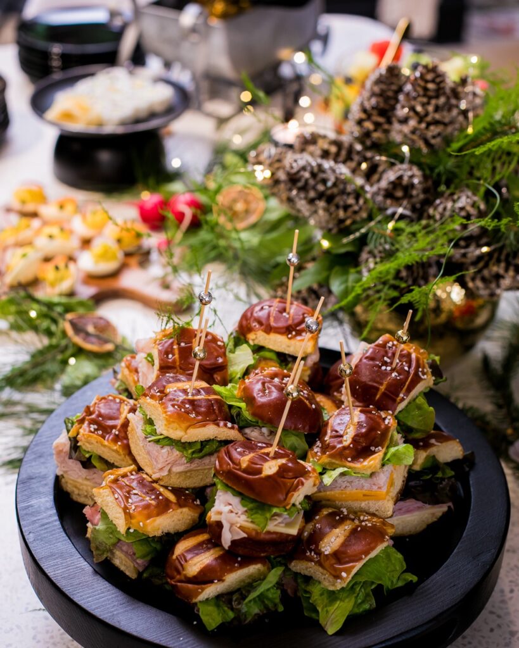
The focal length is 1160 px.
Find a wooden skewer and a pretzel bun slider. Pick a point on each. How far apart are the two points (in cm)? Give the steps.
Wooden skewer: at (288, 406), depth ≈ 72.6 cm
Pretzel bun slider: at (258, 498), depth ≈ 70.9 cm
Offset in the image plane ≈ 5.8 cm
Depth offset = 72.6 − 70.9 = 1.7 cm
Straight-line distance = √(offset in the image plane² + depth offset²) = √(5.8² + 1.7²) = 6.0 cm
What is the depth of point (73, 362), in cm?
103.1
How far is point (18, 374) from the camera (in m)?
1.010
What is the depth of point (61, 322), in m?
1.081
